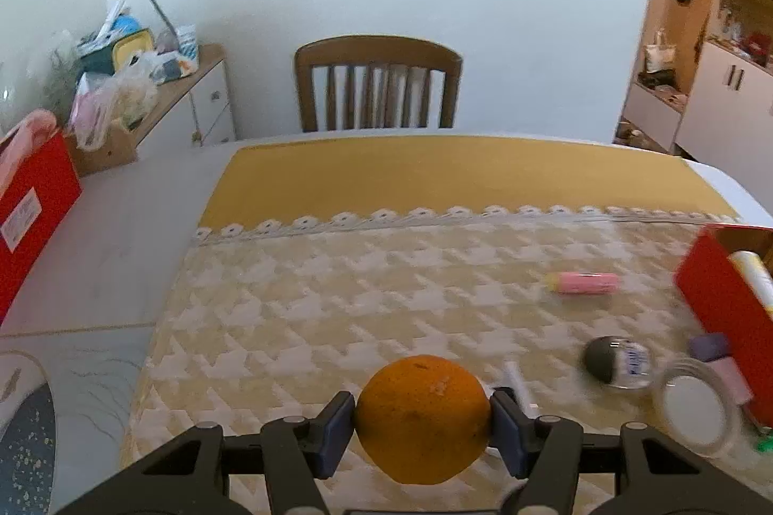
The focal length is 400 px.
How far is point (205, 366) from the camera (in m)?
0.238
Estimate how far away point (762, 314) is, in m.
0.221
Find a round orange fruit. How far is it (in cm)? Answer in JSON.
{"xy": [424, 412], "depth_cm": 12.9}
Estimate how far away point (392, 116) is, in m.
1.035
